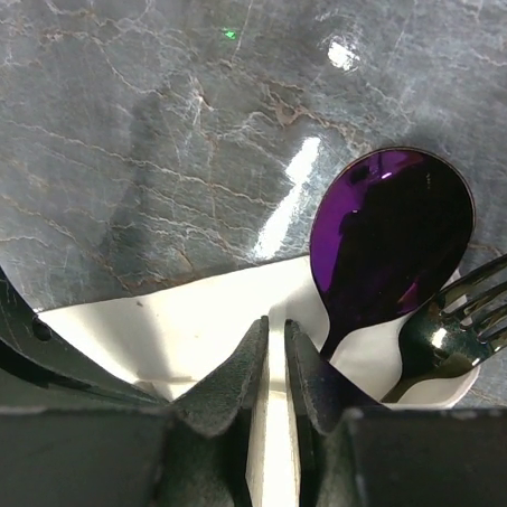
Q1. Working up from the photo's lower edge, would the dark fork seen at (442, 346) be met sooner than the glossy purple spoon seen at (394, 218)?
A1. yes

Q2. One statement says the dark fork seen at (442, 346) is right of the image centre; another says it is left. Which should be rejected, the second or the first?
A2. the second

